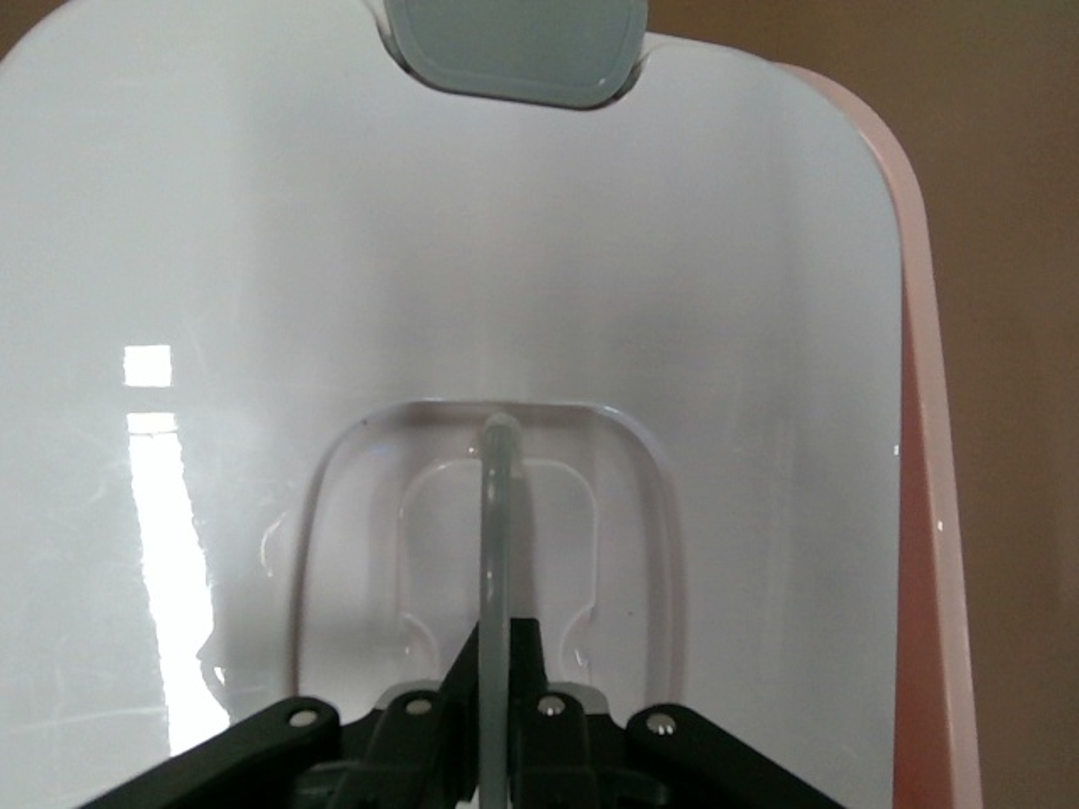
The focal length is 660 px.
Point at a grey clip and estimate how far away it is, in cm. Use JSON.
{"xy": [542, 51], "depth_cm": 20.9}
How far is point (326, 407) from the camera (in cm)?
20.2
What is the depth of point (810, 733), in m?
0.22
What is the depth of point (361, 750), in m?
0.11
